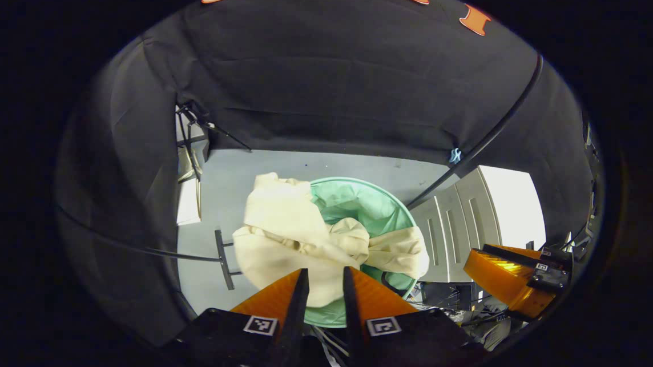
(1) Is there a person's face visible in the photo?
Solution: No, there is no face visible in the photo.
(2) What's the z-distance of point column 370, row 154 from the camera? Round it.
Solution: Point column 370, row 154 sits about 103 centimetres away.
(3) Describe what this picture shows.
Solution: A wide-angle view shows orange-tipped gripper fingers in front of a round green container with cream-coloured cloth in and over it, on a grey surface surrounded by black fabric.
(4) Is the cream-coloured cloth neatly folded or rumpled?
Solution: The cream-coloured cloth is rumpled.
